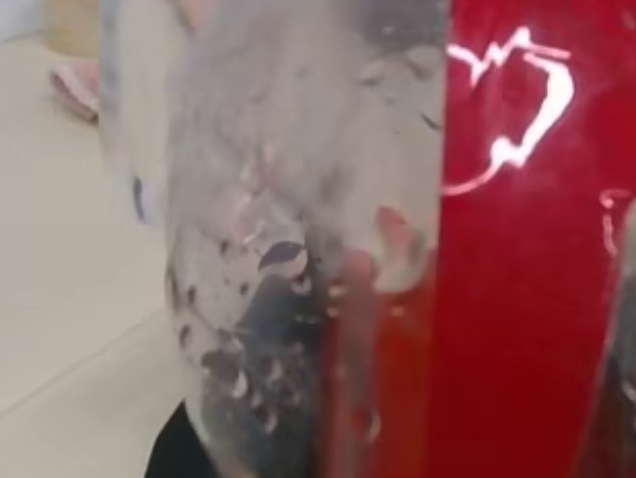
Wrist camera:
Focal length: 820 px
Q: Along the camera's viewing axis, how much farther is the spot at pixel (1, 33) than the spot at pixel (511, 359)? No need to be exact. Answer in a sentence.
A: It's 635 mm deeper.
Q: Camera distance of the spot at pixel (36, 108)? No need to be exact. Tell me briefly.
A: 564 mm.
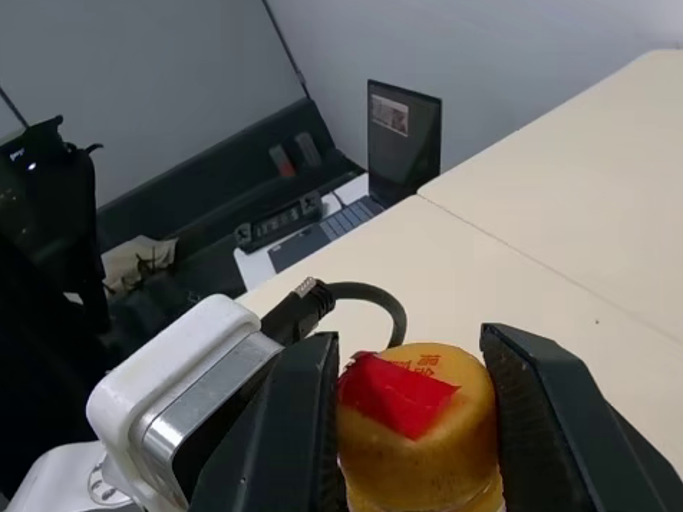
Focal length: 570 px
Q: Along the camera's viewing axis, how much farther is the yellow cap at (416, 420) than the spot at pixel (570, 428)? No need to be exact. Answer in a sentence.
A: It's 20 mm deeper.
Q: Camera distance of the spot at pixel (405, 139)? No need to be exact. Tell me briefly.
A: 921 mm.
